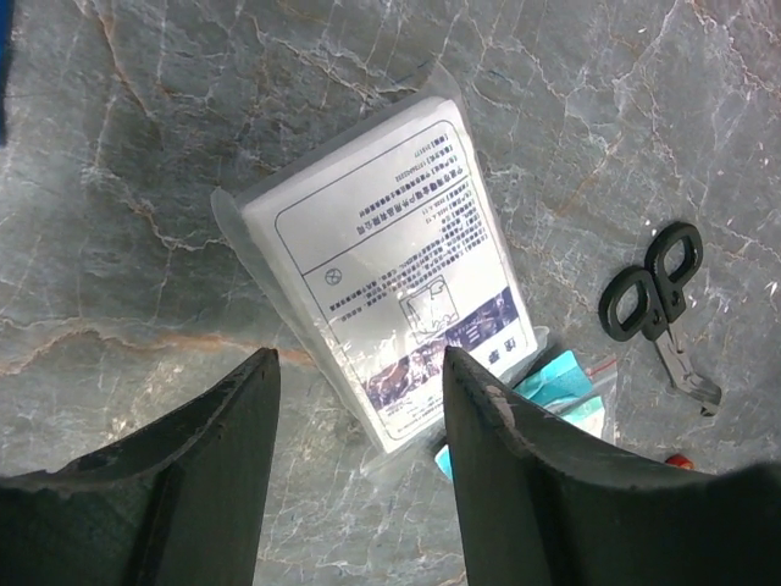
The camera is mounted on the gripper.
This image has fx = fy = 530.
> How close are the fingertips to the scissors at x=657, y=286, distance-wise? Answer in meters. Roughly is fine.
approx 0.16 m
